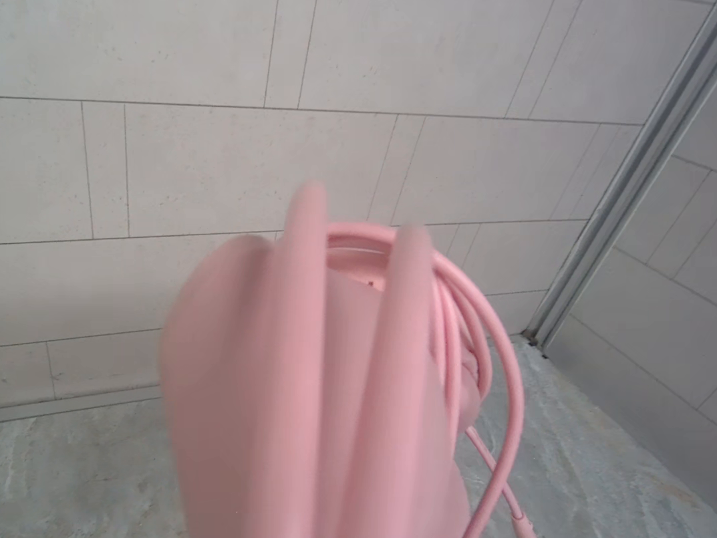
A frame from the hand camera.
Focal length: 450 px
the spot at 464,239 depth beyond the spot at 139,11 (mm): 348
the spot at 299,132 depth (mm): 486
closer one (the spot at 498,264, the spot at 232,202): spot at 232,202
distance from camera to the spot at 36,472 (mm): 390
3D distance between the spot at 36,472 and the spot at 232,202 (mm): 342
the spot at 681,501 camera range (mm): 648
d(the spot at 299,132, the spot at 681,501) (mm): 618
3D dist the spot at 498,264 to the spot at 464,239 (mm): 99
